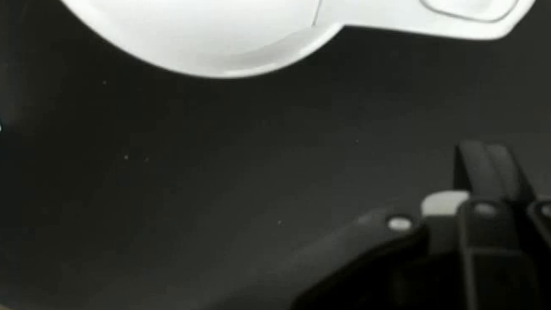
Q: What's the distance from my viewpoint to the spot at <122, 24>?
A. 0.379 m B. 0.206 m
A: B. 0.206 m
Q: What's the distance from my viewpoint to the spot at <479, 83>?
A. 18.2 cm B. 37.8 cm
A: B. 37.8 cm
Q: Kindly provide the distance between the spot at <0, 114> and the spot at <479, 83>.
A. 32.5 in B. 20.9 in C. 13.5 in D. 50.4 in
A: C. 13.5 in
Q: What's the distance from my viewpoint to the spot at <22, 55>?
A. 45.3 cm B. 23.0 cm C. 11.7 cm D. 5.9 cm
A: A. 45.3 cm
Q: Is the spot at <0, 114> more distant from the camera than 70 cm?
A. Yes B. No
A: B. No
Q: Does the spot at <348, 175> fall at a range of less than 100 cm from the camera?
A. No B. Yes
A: B. Yes
